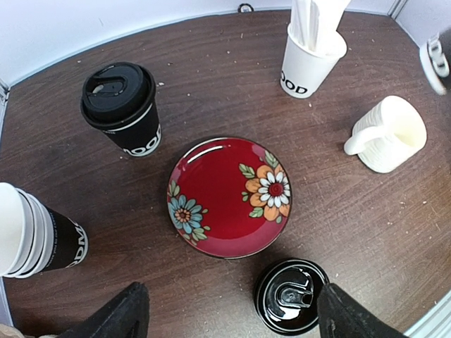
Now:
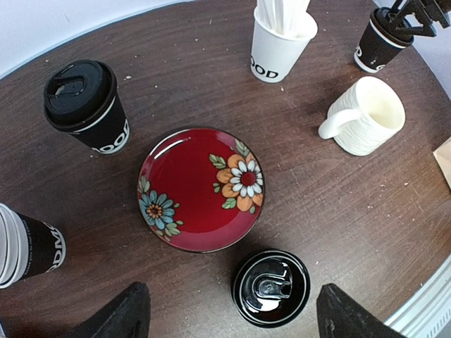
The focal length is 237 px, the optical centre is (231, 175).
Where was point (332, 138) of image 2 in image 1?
[357, 154]
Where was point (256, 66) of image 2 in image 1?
[287, 81]
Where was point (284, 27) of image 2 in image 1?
[316, 45]
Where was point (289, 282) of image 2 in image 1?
[311, 292]
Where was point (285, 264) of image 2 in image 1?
[307, 274]
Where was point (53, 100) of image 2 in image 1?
[91, 97]
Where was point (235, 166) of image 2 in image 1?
[264, 177]
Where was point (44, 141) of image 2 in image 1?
[73, 139]
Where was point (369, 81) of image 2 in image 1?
[394, 100]
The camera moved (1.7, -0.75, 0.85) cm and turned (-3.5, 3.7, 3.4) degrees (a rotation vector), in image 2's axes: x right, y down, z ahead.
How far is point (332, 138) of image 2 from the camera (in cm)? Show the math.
In image 1: (357, 154)
Lens distortion: too large to triangulate
Estimated depth ≈ 34.5 cm
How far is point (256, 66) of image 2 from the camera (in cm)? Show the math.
In image 1: (287, 81)
Lens distortion: too large to triangulate
Estimated depth ≈ 33.7 cm
